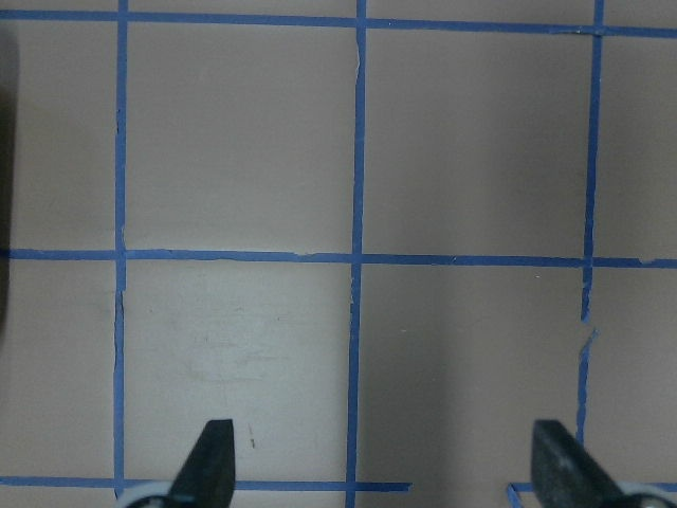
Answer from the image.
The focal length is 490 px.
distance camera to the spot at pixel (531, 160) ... 0.504 m
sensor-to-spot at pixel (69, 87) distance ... 0.492 m
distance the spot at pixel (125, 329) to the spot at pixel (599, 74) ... 0.553 m
